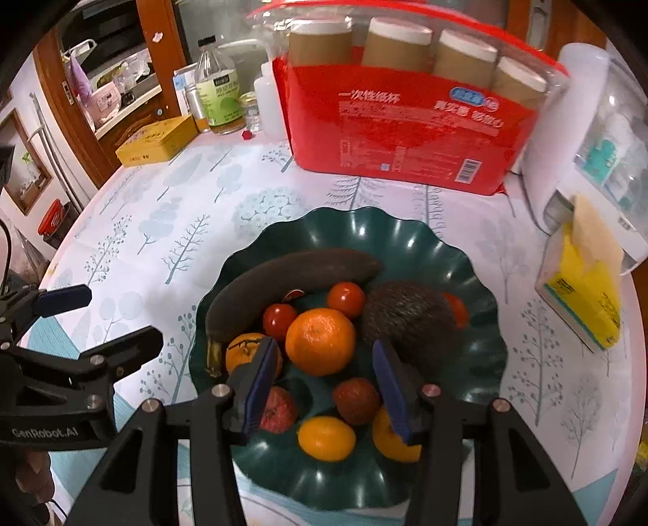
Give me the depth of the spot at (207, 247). 0.239 metres
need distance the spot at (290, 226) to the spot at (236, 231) 0.072 metres
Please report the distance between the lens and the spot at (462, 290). 0.183 metres
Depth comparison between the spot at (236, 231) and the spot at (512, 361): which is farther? The spot at (236, 231)
